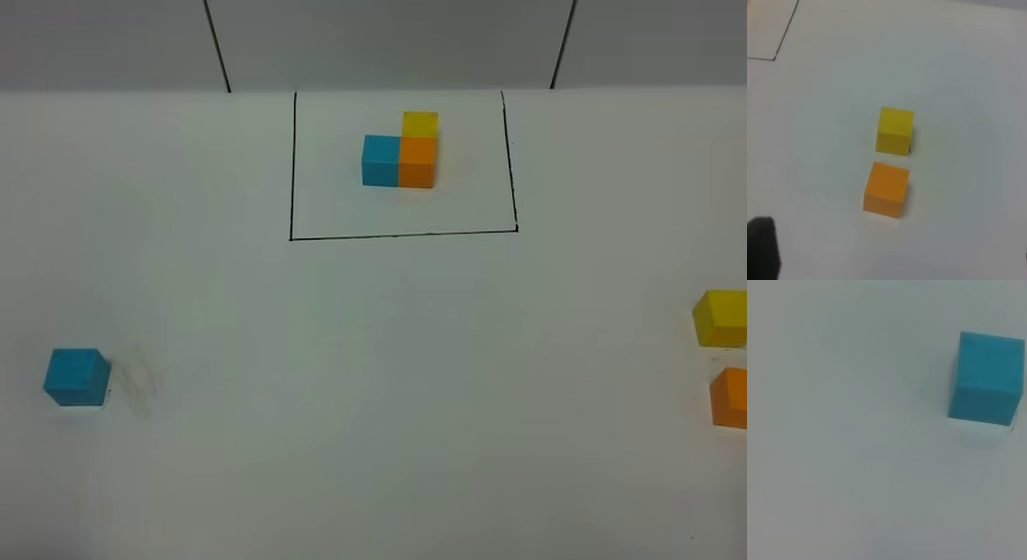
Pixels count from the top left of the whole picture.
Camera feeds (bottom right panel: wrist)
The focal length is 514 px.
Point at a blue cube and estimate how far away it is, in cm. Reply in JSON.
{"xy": [986, 375], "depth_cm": 34.2}
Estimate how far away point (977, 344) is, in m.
0.35
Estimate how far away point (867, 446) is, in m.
0.36
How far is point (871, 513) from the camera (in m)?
0.34
